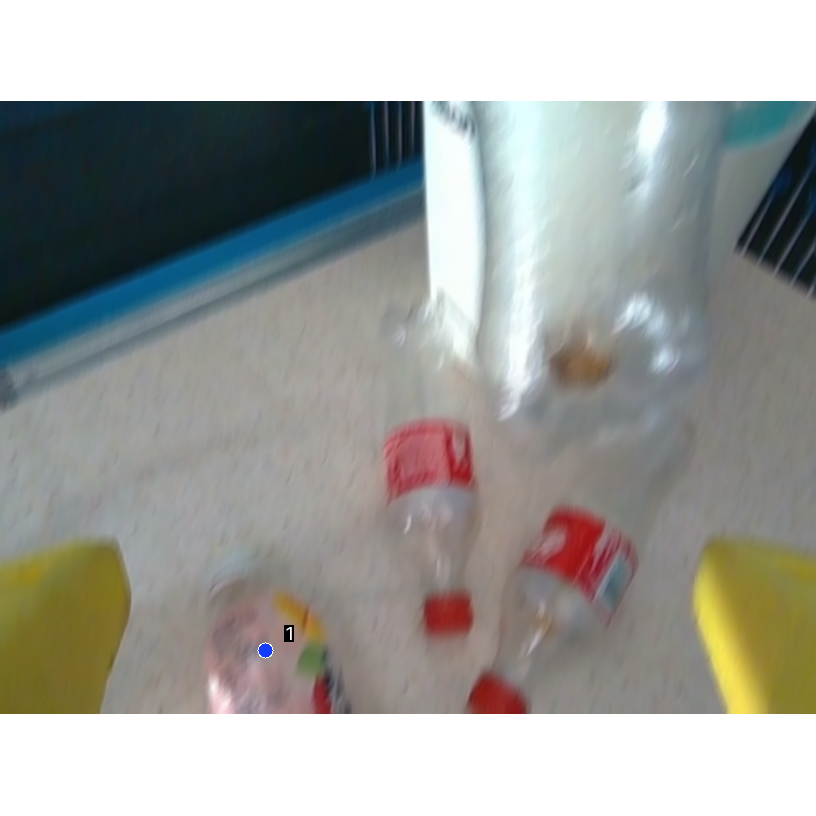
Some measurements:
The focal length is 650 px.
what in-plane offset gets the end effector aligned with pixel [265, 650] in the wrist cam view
left by 7.2 centimeters / down by 22.6 centimeters
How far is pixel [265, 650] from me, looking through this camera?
33.7 centimeters
